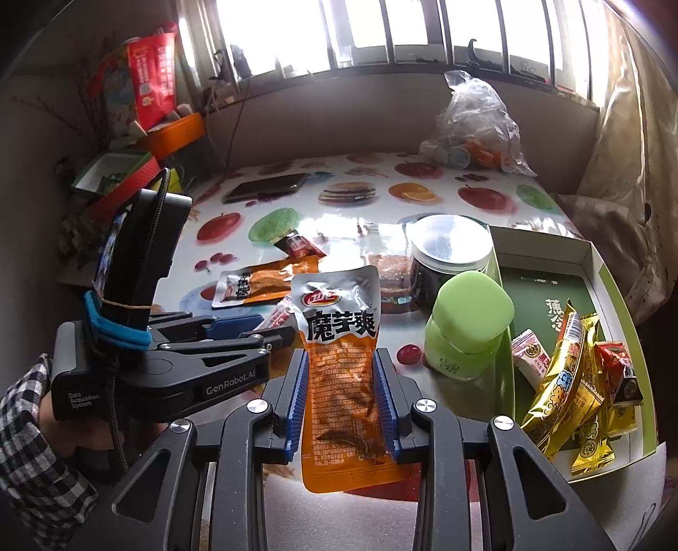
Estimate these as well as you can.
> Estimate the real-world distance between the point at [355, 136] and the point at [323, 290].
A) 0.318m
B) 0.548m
B
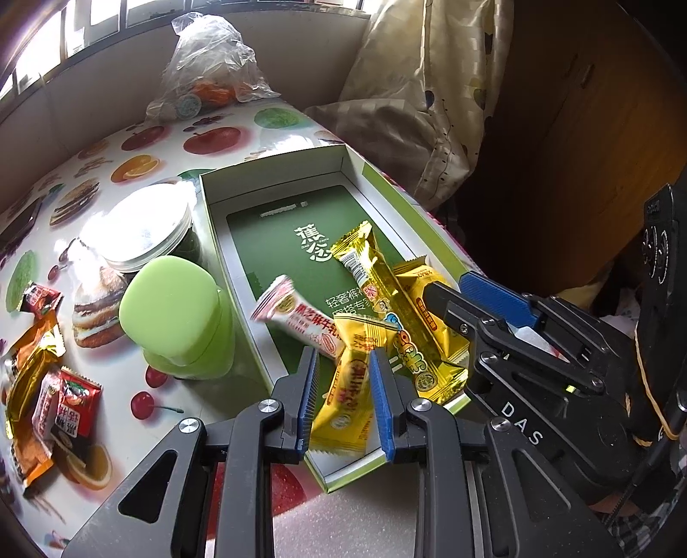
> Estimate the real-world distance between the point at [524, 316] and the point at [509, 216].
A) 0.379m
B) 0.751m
B
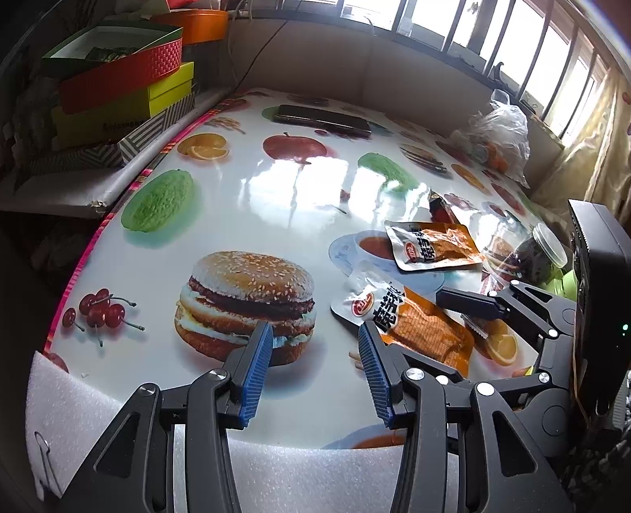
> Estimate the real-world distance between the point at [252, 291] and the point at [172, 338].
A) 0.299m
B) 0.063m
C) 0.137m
B
